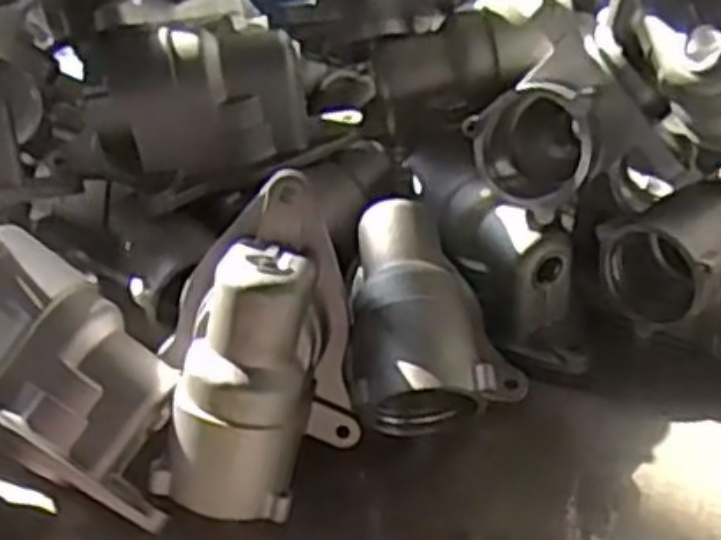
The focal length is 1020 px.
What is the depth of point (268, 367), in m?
0.540
